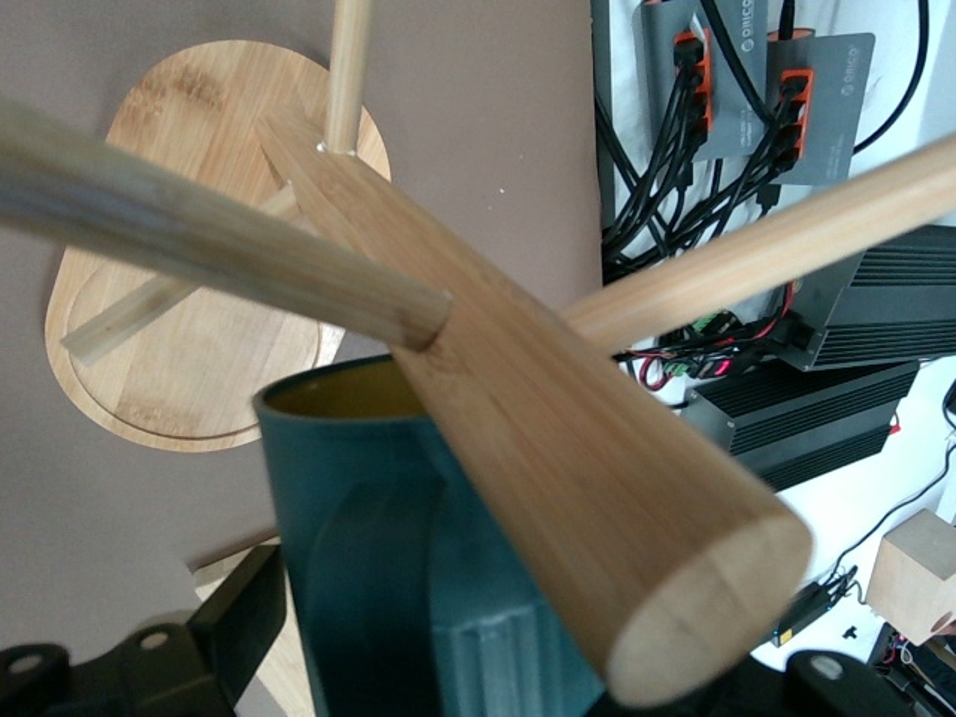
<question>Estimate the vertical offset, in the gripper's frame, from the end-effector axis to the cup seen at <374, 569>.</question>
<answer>3.6 cm up.</answer>
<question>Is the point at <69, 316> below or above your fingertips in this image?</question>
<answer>The point at <69, 316> appears above the fingertips in the image.</answer>
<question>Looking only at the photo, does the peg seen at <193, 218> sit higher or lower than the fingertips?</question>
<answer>The peg seen at <193, 218> is higher in the photo.</answer>
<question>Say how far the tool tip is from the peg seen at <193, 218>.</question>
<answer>Close to 13.5 cm.</answer>
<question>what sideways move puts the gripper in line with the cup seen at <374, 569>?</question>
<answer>Around 0.7 cm to the left.</answer>
